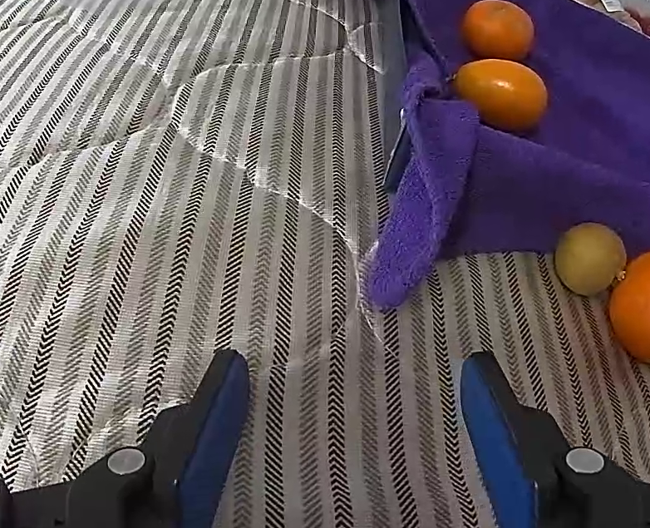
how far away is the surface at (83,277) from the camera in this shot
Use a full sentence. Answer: Measured from the camera, the surface at (83,277) is 0.133 meters away.
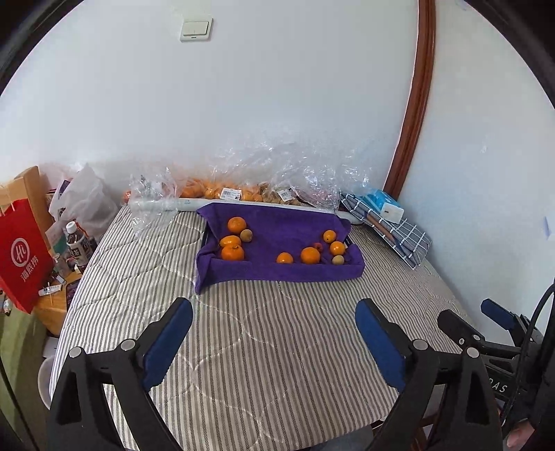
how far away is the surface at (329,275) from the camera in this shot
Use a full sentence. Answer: Measured from the camera, the surface at (329,275) is 0.402 meters away.
